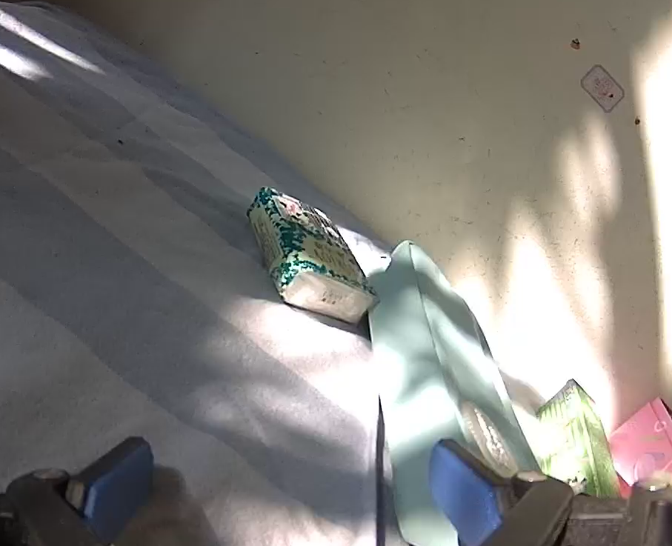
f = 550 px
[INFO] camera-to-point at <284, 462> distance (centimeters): 19.3
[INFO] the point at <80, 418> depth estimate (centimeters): 15.1
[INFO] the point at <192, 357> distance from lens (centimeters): 20.5
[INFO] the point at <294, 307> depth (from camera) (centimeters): 28.0
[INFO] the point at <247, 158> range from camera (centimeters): 39.9
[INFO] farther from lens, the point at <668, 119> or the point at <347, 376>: point at <668, 119>
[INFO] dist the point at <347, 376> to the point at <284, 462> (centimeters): 7.7
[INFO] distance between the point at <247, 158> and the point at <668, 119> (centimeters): 34.2
